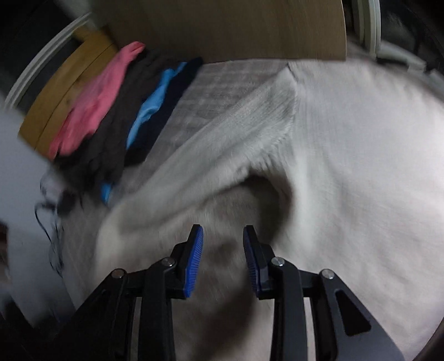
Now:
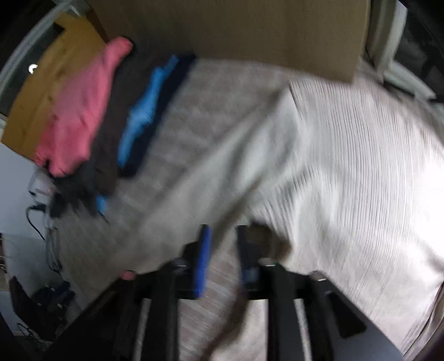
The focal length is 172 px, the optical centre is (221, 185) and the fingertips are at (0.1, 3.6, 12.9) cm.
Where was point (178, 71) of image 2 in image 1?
[187, 72]
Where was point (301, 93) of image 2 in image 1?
[298, 67]
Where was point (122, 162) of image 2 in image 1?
[130, 145]
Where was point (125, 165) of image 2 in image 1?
[133, 147]
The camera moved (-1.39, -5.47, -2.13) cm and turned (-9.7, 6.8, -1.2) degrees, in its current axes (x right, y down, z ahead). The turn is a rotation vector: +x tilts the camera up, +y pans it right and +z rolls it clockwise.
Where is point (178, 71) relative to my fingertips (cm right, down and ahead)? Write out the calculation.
In image 1: (187, 72)
Lens distortion: too large to triangulate
Depth ≈ 22.6 cm
Right of the camera ≈ -6.8 cm
Down from the camera ≈ -18.5 cm
From the fingertips = (right, down, depth) − fingertips = (-6.8, -18.5, 22.6) − (0.1, 3.6, 12.9) = (-6.9, -22.1, 9.7) cm
Is that point where the fingertips would close? no
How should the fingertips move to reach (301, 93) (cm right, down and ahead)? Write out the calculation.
In image 1: (298, 67)
Lens distortion: too large to triangulate
Depth ≈ 17.2 cm
Right of the camera ≈ 9.9 cm
Down from the camera ≈ -11.3 cm
From the fingertips = (right, down, depth) − fingertips = (9.9, -11.3, 17.2) − (0.1, 3.6, 12.9) = (9.8, -14.9, 4.3) cm
Is that point where the fingertips would close? no
